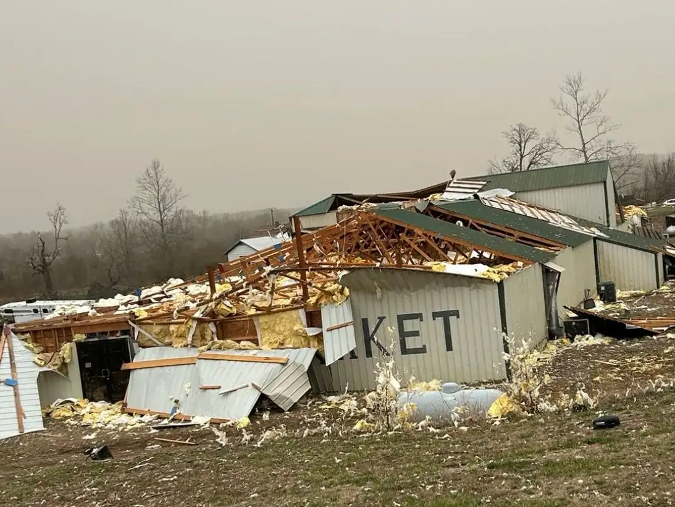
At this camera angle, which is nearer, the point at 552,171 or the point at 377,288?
the point at 377,288

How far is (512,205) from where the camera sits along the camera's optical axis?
2784cm

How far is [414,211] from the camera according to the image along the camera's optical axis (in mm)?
21427

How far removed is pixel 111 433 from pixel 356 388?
6.01m

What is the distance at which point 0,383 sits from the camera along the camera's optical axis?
15.6m

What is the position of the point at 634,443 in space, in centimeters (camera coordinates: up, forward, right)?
(-230, 701, 360)

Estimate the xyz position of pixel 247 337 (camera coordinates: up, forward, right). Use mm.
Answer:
(-2167, 14973, -2318)

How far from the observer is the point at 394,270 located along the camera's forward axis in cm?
1414

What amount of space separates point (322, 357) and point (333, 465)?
246 inches

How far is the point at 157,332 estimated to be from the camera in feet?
52.9

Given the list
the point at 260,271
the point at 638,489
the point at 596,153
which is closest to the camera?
the point at 638,489

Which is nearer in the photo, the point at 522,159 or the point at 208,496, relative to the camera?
the point at 208,496

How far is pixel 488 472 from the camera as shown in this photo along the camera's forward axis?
6.82 metres

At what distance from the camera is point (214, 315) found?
15338 mm

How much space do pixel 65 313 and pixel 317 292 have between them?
9180mm

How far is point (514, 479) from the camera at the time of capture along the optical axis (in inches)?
252

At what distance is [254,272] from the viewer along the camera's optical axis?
17355mm

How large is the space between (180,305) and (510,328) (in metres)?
9.02

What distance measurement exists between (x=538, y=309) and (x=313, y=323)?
672 centimetres

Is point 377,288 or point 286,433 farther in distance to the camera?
point 377,288

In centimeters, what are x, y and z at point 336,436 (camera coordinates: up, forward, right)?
(-327, 1036, -1)

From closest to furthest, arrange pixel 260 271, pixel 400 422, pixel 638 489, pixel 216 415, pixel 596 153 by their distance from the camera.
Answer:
pixel 638 489 < pixel 400 422 < pixel 216 415 < pixel 260 271 < pixel 596 153

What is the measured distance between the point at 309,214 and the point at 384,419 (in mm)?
23174
